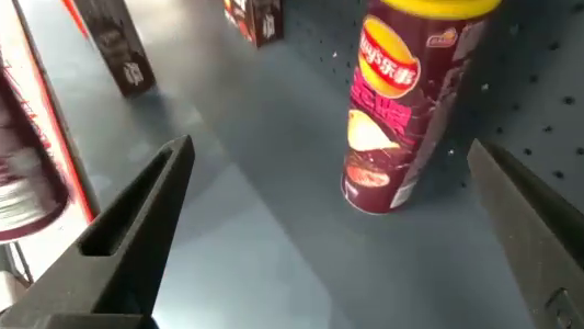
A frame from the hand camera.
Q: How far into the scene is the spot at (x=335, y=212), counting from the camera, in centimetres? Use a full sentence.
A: The spot at (x=335, y=212) appears at a camera distance of 34.3 centimetres.
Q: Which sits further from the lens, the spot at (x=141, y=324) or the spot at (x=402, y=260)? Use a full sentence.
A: Between the spot at (x=402, y=260) and the spot at (x=141, y=324), the object deeper in the scene is the spot at (x=402, y=260).
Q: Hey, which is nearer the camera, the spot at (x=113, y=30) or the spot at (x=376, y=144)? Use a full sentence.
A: Of the spot at (x=113, y=30) and the spot at (x=376, y=144), the one in front from the camera's view is the spot at (x=376, y=144).
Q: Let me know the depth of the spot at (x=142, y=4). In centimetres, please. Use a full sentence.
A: The distance from the camera to the spot at (x=142, y=4) is 53.5 centimetres.
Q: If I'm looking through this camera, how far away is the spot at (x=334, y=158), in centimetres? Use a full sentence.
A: By my estimate, the spot at (x=334, y=158) is 38.0 centimetres from the camera.
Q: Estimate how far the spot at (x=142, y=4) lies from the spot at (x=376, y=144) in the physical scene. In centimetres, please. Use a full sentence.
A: In the real scene, the spot at (x=376, y=144) and the spot at (x=142, y=4) are separated by 45.5 centimetres, point to point.
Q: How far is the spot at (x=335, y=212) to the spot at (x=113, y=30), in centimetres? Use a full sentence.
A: A straight line from the spot at (x=335, y=212) to the spot at (x=113, y=30) would be 28.6 centimetres long.
